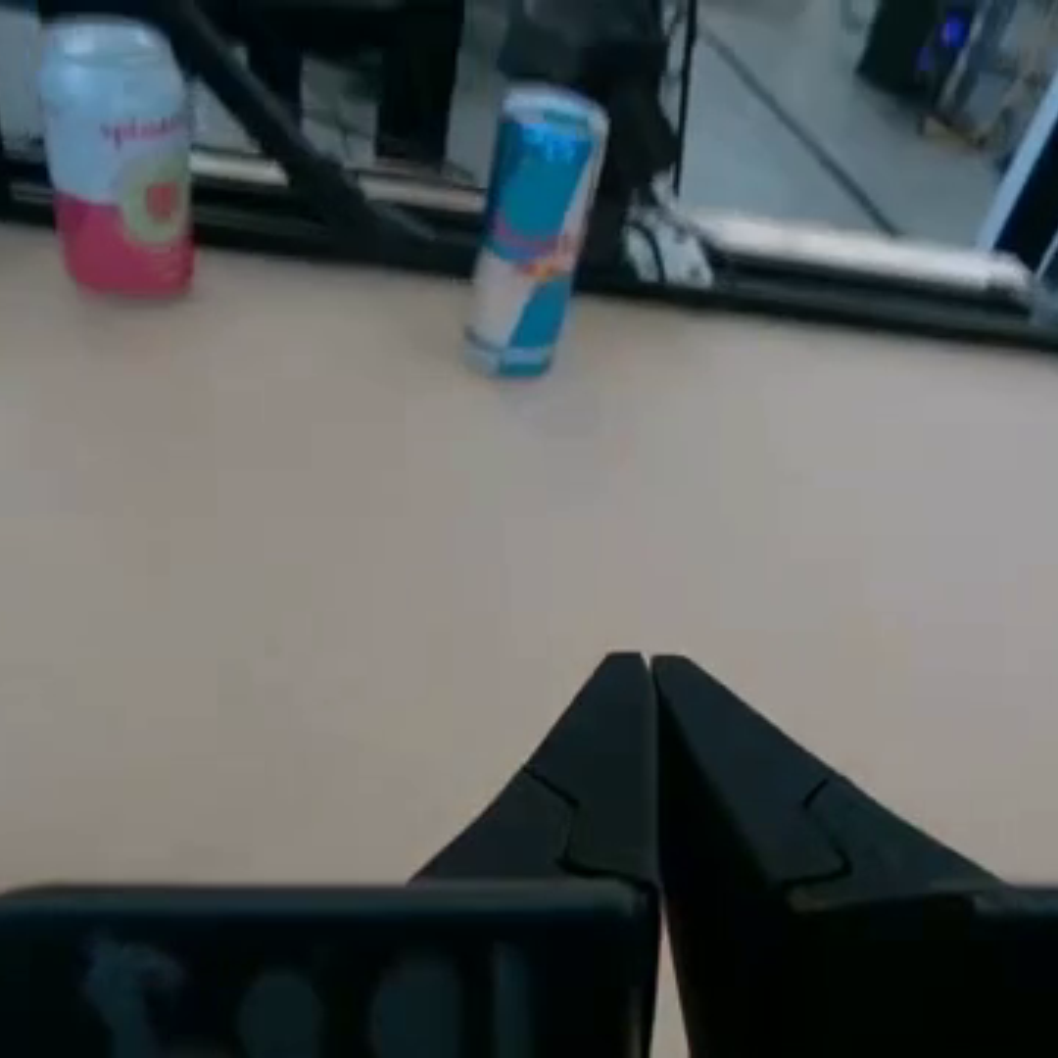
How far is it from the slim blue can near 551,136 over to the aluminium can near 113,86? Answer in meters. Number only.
0.205

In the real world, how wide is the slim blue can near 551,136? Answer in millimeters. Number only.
49

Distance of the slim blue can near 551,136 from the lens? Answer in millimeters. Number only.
452

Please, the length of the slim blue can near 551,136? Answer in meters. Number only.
0.145

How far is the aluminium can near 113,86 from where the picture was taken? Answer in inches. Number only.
17.3

